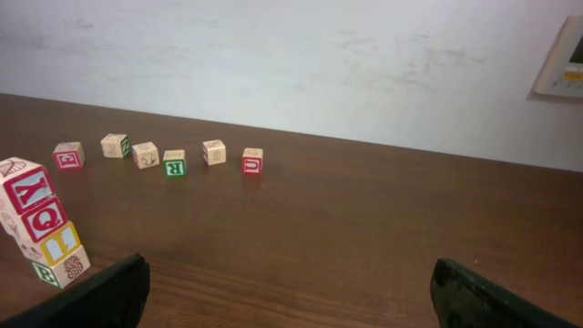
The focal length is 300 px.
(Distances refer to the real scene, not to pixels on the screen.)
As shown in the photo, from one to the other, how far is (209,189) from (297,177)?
0.457 ft

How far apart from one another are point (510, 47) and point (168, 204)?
1.995ft

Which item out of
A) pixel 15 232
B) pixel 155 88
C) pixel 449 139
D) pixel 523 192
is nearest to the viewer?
pixel 15 232

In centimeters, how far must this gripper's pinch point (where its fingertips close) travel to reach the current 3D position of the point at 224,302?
21.1

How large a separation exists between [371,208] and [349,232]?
2.76 inches

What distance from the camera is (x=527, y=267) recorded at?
1.134 feet

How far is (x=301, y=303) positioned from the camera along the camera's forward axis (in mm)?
280

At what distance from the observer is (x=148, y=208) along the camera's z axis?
1.254 ft

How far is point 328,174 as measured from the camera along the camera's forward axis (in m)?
0.498

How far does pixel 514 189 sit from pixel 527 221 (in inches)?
4.01

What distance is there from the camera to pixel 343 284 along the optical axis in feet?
0.994

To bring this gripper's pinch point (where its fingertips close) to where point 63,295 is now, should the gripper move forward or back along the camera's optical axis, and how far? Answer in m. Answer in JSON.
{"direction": "back", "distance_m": 0.029}

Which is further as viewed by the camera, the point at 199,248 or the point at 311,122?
the point at 311,122

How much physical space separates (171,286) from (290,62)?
44.3 centimetres

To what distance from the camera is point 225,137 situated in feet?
1.948

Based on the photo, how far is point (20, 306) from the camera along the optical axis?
0.840 ft

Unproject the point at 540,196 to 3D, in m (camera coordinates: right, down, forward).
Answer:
(0.424, 0.056, 0.493)

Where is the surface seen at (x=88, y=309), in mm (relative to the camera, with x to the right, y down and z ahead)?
(-46, 34, 68)

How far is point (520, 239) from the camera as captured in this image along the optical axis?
390mm

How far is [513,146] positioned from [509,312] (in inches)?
26.09

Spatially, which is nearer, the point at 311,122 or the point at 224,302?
the point at 224,302

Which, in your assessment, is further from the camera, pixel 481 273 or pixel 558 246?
pixel 558 246

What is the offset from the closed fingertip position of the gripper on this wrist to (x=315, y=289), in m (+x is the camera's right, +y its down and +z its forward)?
(0.027, 0.092, 0.201)

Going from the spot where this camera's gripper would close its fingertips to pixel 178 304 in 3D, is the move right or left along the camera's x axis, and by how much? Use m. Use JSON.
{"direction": "left", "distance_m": 0.100}

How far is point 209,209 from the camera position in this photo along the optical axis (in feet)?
1.286

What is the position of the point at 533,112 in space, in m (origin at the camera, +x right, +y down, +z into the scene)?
(0.458, -0.094, 0.548)

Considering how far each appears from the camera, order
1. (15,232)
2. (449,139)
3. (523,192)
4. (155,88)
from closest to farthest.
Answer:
(15,232) < (523,192) < (449,139) < (155,88)
